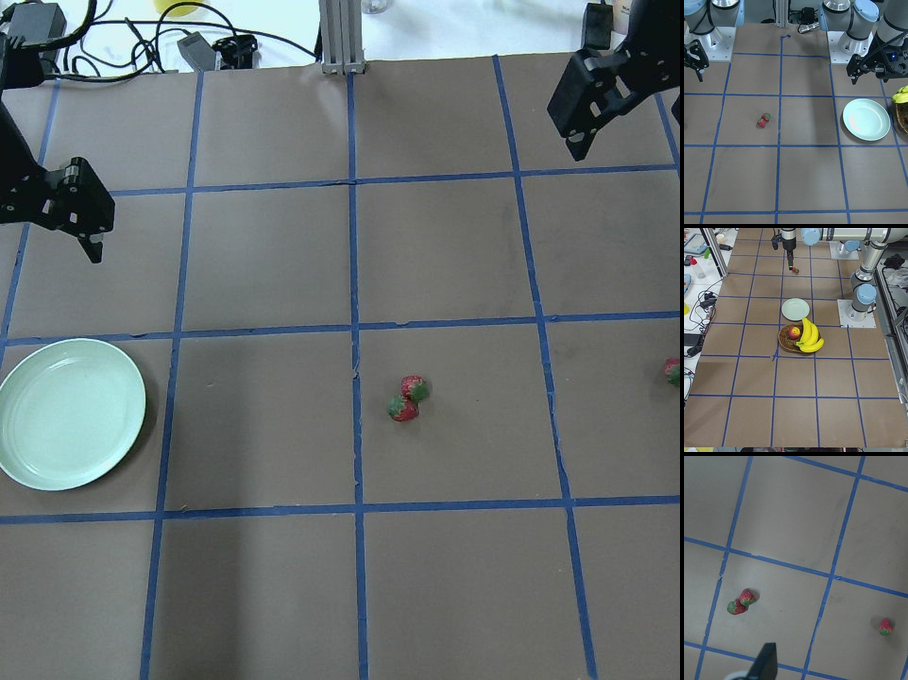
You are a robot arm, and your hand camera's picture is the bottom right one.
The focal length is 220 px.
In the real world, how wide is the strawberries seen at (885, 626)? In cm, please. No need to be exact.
My estimate is 3 cm.
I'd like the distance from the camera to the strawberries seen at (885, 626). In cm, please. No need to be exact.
About 50 cm.
